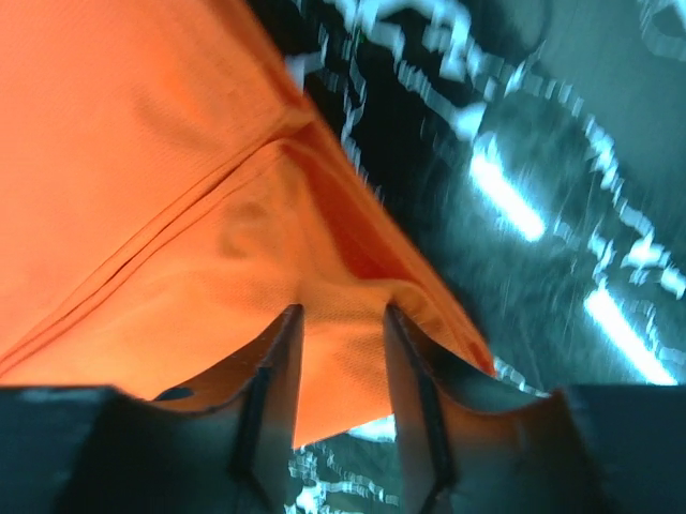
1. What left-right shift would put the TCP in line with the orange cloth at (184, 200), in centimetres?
left: 5
